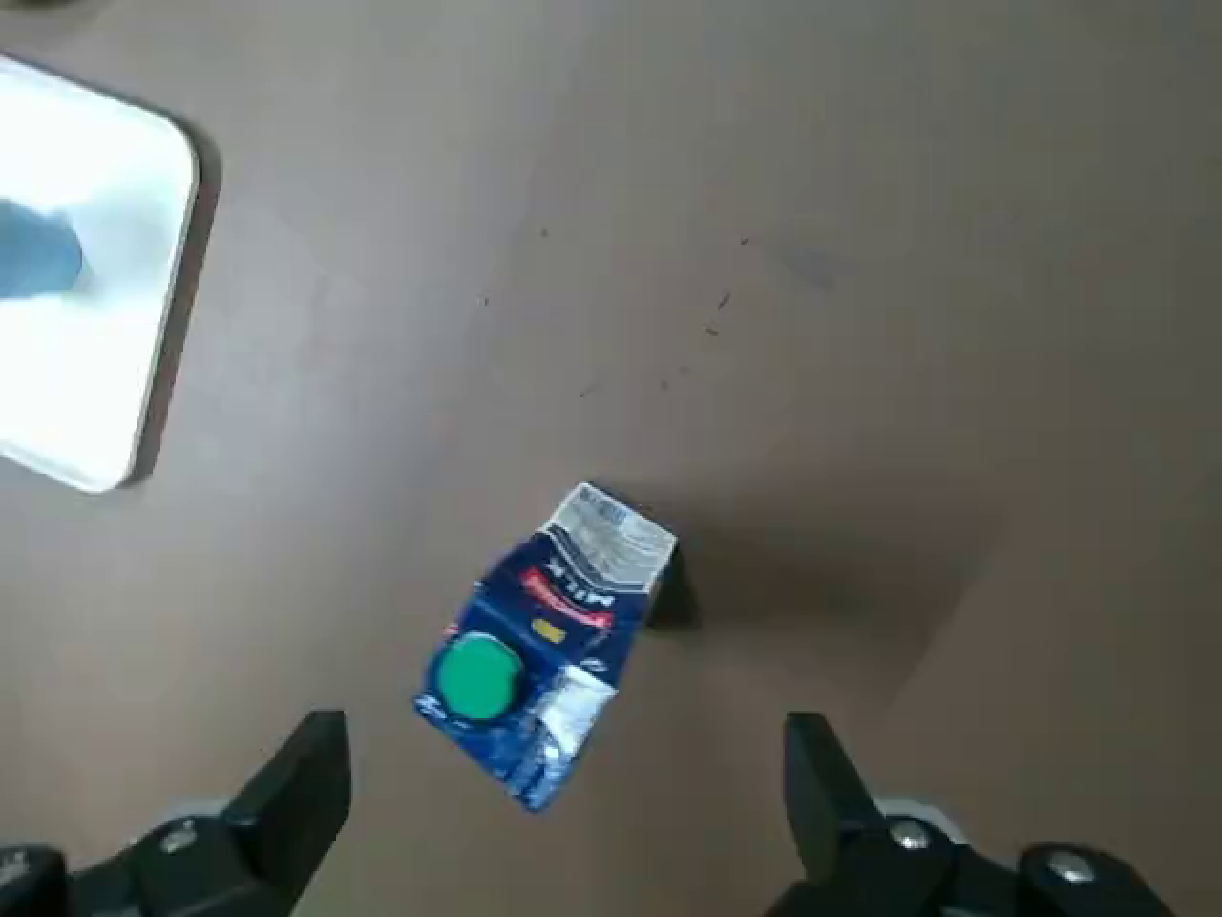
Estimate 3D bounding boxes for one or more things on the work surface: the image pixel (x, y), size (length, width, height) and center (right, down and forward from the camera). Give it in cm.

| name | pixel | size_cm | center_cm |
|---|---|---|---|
| blue carton | [543, 640] | [8.1, 6.9, 19.8] | [-2.0, 7.6, 38.3] |

